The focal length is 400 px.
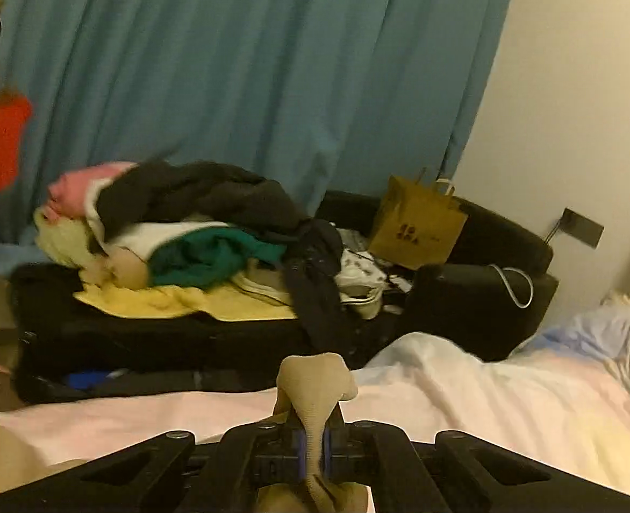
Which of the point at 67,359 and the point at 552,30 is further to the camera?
the point at 552,30

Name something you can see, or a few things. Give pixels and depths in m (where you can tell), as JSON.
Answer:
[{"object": "beige garment", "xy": [317, 393]}, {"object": "blue curtain", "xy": [257, 58], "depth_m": 1.112}, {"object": "black sofa", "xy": [472, 280], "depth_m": 0.854}, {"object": "stiff brown paper bag", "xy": [418, 222], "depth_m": 1.296}]

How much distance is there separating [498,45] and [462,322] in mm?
1277

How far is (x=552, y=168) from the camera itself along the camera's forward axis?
1235 mm

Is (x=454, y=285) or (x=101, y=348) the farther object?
(x=454, y=285)

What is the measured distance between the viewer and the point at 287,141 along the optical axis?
121.9 centimetres

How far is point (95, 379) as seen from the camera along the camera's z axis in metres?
0.618

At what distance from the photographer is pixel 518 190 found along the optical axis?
1.363 metres

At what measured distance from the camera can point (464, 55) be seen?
4.661ft

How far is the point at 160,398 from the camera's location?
0.285 meters

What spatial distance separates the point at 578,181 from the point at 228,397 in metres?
1.347

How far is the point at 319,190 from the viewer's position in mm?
1303

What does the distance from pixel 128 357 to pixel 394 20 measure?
1.340m

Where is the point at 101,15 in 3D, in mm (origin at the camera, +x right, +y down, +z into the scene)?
(-585, -700, 851)

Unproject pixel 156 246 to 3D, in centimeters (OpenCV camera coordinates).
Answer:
(-31.3, -2.6, 74.9)

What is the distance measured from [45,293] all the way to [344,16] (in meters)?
1.155

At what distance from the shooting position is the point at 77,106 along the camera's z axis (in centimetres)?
91.5

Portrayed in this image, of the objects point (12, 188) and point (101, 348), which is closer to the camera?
point (101, 348)
